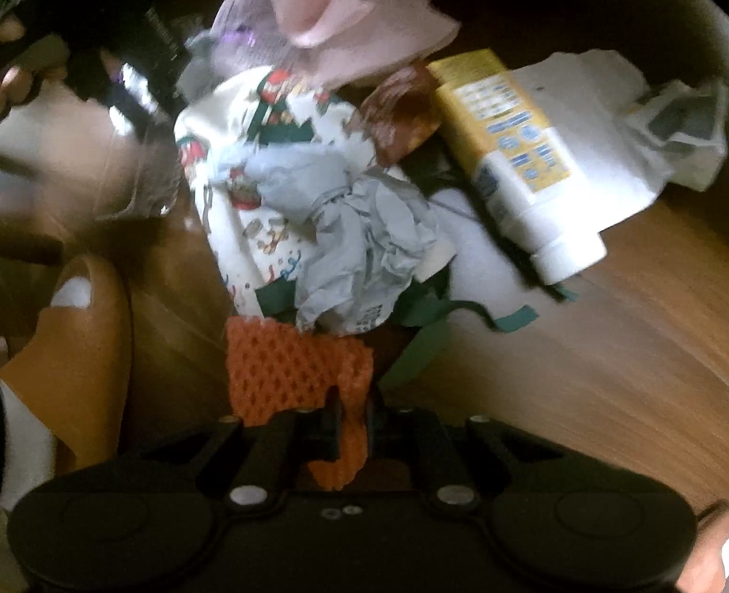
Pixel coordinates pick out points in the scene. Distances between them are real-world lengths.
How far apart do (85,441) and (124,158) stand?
247 millimetres

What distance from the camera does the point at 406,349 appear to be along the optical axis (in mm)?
185

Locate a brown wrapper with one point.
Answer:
[398, 113]

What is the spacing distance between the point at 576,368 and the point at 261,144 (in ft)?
0.760

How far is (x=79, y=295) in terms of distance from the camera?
0.685ft

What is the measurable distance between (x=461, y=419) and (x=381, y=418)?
11.2 cm

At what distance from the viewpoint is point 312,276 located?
0.143 m

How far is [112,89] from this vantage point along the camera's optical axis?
6.36 inches

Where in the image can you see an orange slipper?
(82, 349)

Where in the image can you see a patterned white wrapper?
(229, 146)

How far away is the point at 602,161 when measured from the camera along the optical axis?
7.13 inches

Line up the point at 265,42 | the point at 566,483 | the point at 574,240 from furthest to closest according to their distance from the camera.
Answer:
the point at 265,42, the point at 574,240, the point at 566,483

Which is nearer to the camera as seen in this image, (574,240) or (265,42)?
(574,240)

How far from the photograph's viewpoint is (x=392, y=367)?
0.617 ft

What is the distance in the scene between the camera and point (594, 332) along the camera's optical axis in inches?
7.14

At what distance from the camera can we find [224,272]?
18.3 cm

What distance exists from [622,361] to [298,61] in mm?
271

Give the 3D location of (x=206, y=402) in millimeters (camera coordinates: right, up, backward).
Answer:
(-112, -75, -223)

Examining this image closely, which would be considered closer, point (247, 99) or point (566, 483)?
point (566, 483)

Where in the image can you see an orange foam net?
(290, 368)

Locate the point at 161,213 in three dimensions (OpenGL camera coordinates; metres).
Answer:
(-0.159, 0.067, -0.237)
